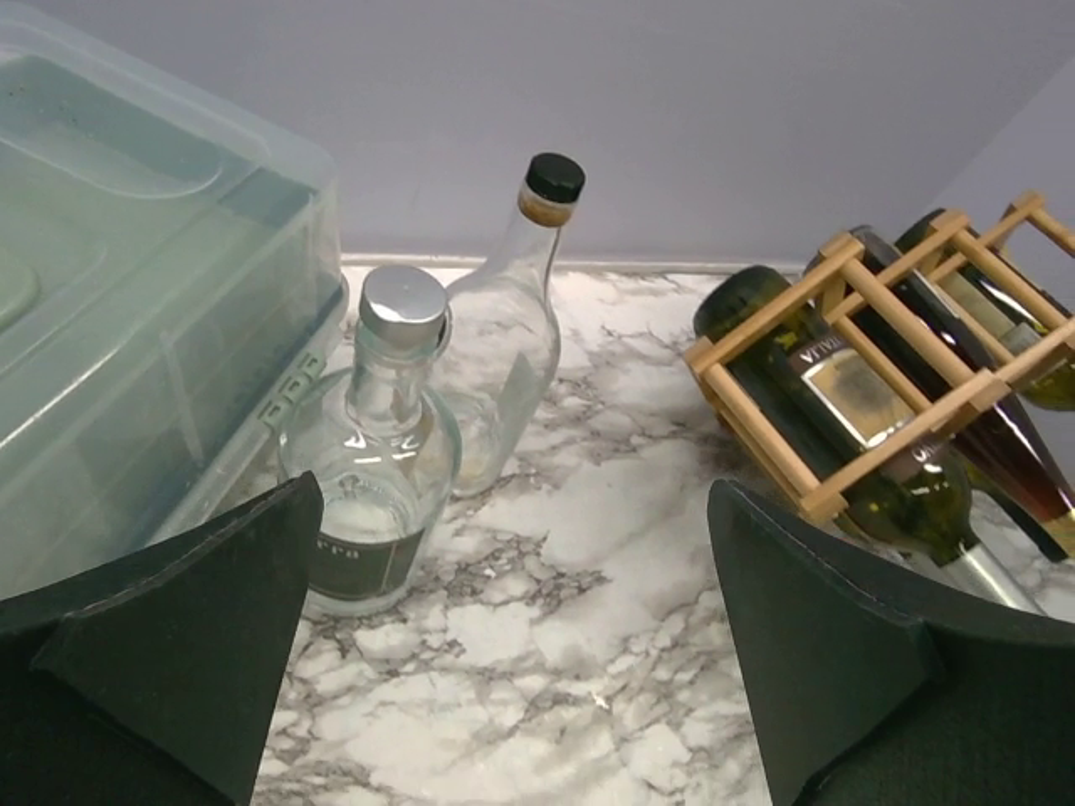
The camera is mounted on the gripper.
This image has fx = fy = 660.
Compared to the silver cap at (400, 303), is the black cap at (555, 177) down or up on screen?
Up.

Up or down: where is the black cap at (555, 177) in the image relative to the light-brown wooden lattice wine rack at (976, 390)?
Up.

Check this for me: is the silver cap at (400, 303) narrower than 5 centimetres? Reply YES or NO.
YES.

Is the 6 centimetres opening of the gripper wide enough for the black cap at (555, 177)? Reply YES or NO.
YES.

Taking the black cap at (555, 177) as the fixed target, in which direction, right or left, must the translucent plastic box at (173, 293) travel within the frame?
Right.

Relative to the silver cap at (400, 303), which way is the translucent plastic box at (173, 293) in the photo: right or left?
Left.

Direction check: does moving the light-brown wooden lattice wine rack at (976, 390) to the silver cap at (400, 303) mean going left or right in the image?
Left.

